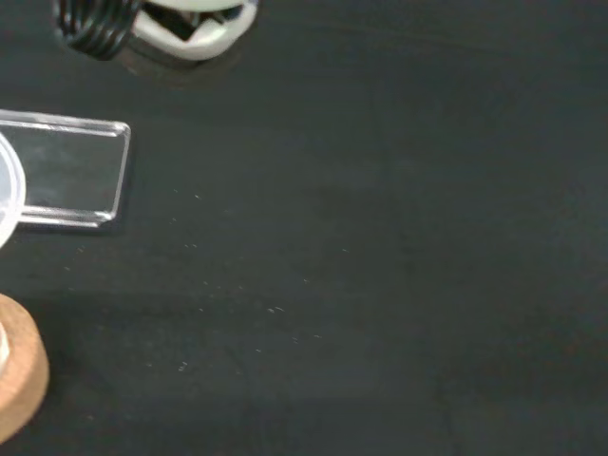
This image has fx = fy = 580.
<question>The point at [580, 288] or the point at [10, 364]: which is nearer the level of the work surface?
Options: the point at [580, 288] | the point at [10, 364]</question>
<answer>the point at [580, 288]</answer>
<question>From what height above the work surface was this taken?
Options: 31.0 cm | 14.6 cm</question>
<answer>31.0 cm</answer>
